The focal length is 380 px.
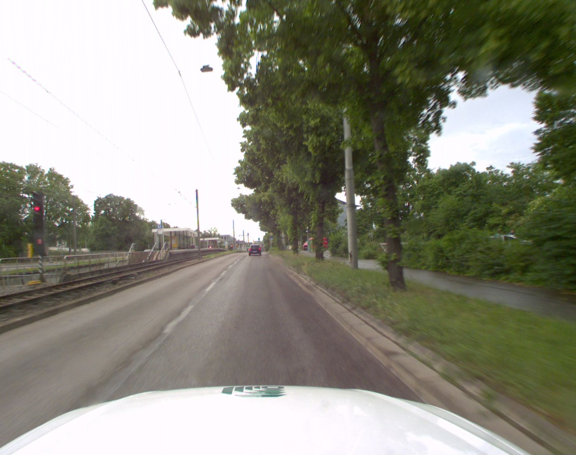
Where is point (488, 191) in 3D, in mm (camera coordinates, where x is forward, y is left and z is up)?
(36988, -17919, 3174)

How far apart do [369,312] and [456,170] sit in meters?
45.3

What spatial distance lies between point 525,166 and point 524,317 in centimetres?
3829

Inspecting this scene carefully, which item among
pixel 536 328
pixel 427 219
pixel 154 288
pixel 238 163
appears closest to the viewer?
pixel 536 328

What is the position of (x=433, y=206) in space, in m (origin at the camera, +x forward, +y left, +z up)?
(46.35, -16.49, 2.33)

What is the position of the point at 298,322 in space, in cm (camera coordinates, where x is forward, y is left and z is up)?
(755, -17, -186)

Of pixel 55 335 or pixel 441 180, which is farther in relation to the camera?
pixel 441 180

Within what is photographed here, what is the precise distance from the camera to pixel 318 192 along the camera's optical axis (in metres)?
19.2

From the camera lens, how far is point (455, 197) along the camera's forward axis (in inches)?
1620

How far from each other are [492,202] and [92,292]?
35.6 m

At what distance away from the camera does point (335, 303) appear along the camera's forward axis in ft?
28.8

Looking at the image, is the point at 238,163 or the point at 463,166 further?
the point at 463,166

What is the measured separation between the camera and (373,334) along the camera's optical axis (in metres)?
5.86

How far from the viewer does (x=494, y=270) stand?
12.1 m

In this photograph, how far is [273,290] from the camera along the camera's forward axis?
40.7 ft

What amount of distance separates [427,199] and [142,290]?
41.0m

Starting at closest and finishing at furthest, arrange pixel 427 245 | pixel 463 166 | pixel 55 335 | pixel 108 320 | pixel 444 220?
pixel 55 335, pixel 108 320, pixel 427 245, pixel 444 220, pixel 463 166

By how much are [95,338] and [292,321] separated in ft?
11.9

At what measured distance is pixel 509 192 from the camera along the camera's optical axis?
119 ft

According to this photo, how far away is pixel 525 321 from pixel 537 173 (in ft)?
121

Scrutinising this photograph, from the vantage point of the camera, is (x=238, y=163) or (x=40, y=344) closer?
(x=40, y=344)

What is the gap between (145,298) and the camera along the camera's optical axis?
36.4 ft

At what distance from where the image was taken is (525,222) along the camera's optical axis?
1017 centimetres
